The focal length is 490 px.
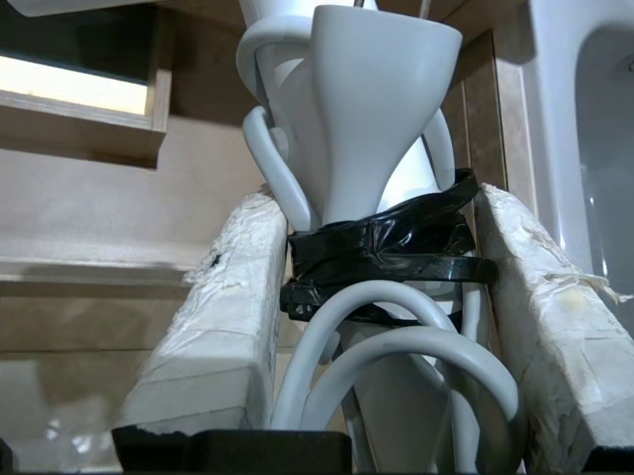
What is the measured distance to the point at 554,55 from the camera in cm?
64.6

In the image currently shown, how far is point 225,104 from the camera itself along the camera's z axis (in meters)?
0.774

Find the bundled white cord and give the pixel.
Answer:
(390,341)

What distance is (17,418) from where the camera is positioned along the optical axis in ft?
2.669

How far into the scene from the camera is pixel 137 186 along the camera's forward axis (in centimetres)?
69.4

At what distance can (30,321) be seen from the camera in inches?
32.44

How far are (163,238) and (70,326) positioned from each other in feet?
0.969

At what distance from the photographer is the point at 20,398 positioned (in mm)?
817

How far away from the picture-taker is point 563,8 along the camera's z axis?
0.676 metres

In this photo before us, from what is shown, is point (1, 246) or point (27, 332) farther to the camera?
point (27, 332)

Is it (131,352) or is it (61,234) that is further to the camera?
(131,352)

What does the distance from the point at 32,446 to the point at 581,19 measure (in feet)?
3.621

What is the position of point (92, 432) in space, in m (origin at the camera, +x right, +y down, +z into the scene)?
(-0.386, 0.337, 0.855)

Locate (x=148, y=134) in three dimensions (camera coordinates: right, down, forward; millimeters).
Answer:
(-212, -130, 616)

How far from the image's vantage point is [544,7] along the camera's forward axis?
64.7cm

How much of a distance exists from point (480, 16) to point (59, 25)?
0.575m

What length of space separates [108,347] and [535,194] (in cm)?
74.8

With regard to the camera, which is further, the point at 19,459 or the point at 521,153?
the point at 19,459
